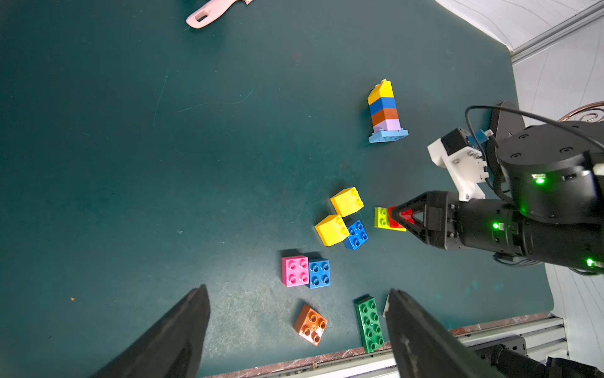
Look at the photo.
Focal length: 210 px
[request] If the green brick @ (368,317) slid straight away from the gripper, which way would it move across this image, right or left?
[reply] right
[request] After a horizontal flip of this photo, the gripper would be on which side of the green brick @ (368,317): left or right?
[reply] right
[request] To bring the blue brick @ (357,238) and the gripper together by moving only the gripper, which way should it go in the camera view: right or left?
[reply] right
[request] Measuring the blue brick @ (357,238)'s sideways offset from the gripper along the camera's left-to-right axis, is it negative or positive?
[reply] positive
